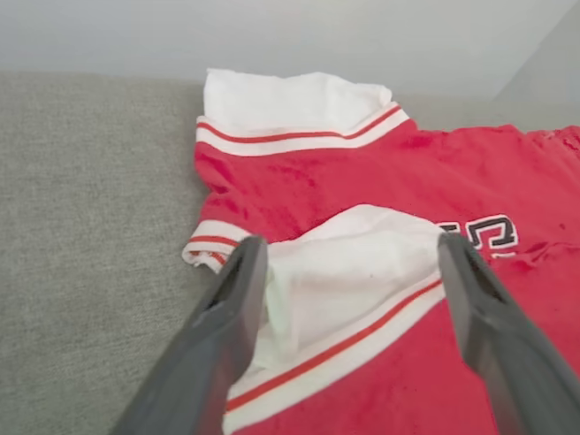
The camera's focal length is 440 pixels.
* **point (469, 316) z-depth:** 7.9 centimeters.
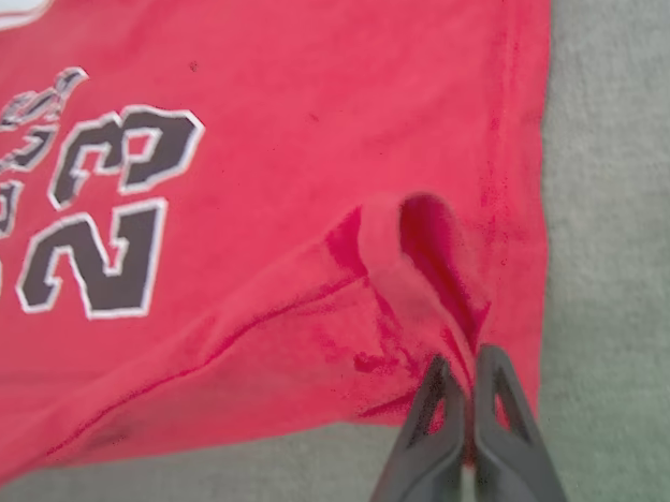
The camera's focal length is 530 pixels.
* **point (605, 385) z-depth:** 12.7 centimeters.
